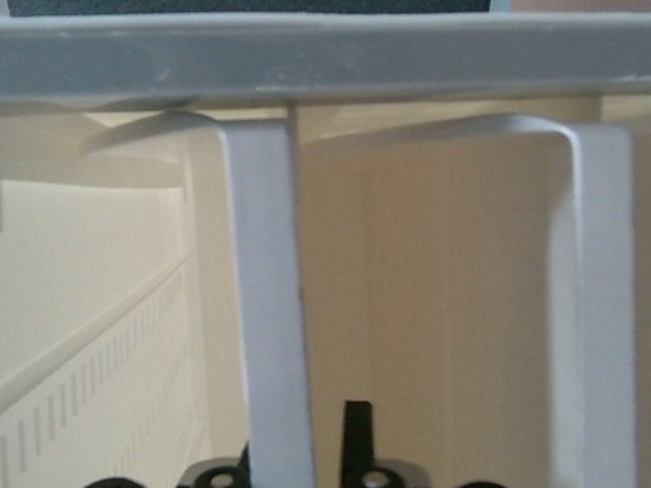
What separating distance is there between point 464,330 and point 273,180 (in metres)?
0.126

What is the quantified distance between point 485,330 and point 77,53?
0.144 m

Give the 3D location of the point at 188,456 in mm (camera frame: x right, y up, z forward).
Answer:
(-77, -119, 341)

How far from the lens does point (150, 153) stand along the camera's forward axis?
146 mm

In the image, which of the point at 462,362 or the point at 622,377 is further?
the point at 462,362

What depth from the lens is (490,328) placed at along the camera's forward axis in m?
0.188

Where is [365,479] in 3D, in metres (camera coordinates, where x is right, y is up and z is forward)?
(0.008, -0.047, 0.120)

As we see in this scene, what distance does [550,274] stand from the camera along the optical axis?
135mm

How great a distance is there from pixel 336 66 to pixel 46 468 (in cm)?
14.0

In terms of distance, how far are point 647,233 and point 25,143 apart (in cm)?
15.8

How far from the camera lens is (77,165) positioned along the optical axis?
0.606ft

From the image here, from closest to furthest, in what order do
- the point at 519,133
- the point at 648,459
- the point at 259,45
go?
the point at 259,45, the point at 519,133, the point at 648,459

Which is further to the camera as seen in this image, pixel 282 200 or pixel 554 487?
pixel 554 487

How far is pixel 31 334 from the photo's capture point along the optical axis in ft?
0.558

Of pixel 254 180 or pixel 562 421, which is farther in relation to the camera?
pixel 562 421

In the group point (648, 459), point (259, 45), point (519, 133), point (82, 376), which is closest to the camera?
point (259, 45)

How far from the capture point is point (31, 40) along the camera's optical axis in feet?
0.327

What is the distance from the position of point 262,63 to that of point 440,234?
0.132 meters

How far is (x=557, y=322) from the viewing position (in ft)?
0.429

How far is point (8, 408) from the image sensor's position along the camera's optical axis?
152 millimetres

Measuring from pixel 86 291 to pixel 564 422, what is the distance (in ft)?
0.549

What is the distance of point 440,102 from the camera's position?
116 mm

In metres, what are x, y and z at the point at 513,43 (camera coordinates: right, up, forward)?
(0.034, 0.036, 0.104)
